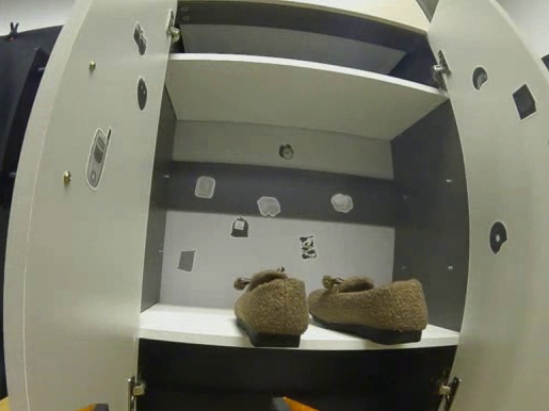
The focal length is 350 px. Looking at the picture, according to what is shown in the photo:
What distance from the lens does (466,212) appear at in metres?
0.49

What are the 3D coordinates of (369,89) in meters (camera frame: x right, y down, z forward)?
(0.176, -0.232, 0.560)

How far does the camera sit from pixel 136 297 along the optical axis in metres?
0.38

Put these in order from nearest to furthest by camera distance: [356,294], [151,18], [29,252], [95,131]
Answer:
[29,252]
[95,131]
[151,18]
[356,294]

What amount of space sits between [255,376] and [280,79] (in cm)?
66.5

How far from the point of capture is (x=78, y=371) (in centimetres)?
19.3

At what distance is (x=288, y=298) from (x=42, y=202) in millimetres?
286

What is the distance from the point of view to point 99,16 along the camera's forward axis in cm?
20.0

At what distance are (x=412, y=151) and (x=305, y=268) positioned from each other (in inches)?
15.33

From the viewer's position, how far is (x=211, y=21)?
58.5cm

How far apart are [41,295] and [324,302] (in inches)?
17.02

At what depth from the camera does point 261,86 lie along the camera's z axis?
0.58 metres

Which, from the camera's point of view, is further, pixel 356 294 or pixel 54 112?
pixel 356 294

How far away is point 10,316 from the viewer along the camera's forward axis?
0.13m

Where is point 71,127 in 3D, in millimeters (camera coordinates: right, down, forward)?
(-124, -62, 186)

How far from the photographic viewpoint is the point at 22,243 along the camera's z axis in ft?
0.46

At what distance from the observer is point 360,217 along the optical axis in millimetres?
820

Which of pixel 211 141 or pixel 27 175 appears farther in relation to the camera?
pixel 211 141

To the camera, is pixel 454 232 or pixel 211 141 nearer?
pixel 454 232

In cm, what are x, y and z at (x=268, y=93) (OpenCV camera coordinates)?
(-0.2, -23.6, 60.4)

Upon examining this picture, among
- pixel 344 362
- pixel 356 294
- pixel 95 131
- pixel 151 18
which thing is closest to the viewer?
pixel 95 131

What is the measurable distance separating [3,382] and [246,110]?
110.6 cm

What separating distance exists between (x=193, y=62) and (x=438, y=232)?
52.2 cm
